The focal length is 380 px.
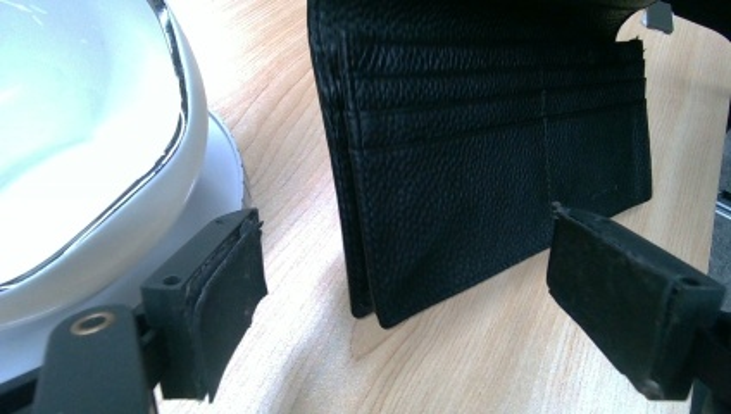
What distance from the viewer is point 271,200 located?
0.189 m

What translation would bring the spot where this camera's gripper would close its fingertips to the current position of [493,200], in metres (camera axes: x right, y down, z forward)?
(0.039, -0.010, 0.029)

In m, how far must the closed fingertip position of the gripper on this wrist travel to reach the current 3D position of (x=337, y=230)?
0.075

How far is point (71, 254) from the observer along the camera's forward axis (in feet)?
0.315

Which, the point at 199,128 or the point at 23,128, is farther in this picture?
the point at 23,128

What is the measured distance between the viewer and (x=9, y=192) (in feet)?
0.514

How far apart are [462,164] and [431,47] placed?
40 mm

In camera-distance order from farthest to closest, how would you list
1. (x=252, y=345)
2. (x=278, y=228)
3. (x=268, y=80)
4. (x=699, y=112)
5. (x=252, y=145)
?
(x=699, y=112)
(x=268, y=80)
(x=252, y=145)
(x=278, y=228)
(x=252, y=345)

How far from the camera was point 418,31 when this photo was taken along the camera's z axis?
0.117 m

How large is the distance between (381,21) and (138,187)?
0.085m

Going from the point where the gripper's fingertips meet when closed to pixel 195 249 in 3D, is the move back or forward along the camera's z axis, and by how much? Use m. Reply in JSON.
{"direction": "back", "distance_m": 0.037}

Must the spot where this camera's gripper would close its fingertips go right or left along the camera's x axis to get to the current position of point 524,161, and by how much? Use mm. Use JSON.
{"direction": "right", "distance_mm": 53}

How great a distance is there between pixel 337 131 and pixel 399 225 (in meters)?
0.035

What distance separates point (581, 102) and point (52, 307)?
0.706 feet

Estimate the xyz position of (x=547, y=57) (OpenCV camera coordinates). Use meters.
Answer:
(0.076, -0.063, 0.156)

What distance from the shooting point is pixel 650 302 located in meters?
0.066

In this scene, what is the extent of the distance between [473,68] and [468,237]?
0.190ft

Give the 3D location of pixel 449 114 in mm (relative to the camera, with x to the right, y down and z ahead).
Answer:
(25, -27, 110)

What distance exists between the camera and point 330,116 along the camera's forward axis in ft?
0.353

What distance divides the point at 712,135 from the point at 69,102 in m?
0.376

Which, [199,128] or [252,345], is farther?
[252,345]

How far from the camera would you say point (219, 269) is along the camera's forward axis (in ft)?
0.249

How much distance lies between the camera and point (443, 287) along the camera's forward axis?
134 millimetres

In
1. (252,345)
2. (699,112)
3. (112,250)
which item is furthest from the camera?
(699,112)

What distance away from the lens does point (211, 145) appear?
7.30 inches

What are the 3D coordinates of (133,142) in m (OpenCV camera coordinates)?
(-0.108, -0.030, 0.173)
